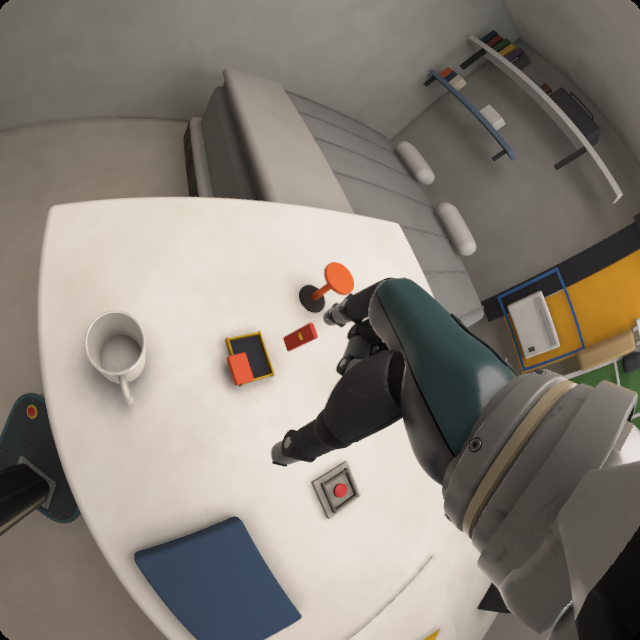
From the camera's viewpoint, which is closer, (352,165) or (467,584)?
(467,584)

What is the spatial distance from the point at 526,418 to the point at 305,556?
22.26 inches

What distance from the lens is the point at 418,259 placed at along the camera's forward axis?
1339 mm

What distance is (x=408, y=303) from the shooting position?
0.110m

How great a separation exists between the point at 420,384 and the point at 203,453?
426mm

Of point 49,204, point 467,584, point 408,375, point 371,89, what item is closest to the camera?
point 408,375

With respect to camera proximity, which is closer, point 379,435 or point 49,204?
point 379,435

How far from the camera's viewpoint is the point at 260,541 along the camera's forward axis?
361 millimetres

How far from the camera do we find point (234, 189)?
3.332 feet

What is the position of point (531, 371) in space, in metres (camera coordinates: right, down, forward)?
(2.026, 0.493, 1.990)

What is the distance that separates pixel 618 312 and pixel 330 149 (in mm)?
2445

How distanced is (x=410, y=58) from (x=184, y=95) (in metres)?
2.009

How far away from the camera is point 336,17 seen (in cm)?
107.0

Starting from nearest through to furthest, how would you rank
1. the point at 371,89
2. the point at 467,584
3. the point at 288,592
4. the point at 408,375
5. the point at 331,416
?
1. the point at 408,375
2. the point at 331,416
3. the point at 288,592
4. the point at 467,584
5. the point at 371,89

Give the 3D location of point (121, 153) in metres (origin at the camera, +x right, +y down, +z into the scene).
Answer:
(-1.340, -1.124, 1.218)

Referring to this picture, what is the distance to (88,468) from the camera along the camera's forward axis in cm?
25.6

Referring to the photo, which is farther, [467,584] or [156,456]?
[467,584]

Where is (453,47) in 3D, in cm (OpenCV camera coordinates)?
(127.7, -260.6, 137.8)

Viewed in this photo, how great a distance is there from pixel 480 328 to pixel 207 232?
8.635ft

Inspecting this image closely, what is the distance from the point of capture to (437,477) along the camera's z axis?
0.224 feet

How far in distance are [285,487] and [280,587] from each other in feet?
0.683

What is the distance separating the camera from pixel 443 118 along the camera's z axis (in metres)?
2.139

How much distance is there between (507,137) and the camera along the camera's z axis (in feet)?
5.625
